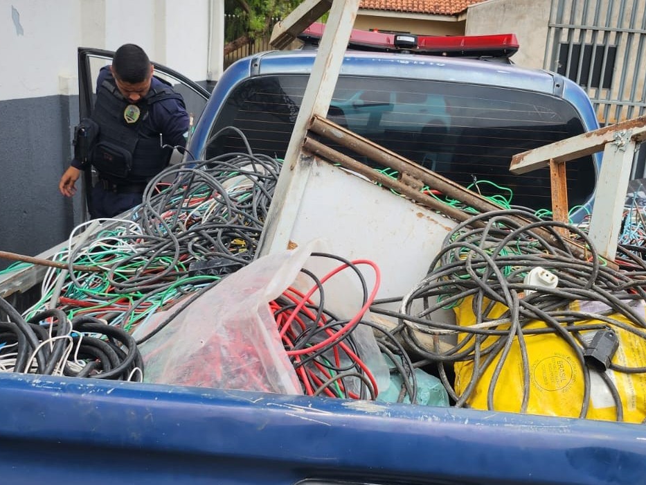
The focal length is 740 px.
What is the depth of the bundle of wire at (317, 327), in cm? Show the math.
Opposite edges: (325, 253), (325, 396)
Real size ≈ 35.2 cm
Size in the image = 396 - 253 = 143 px
Distance = focal length · real size / size in the image = 740 · 35.2 / 143 = 182.2 cm
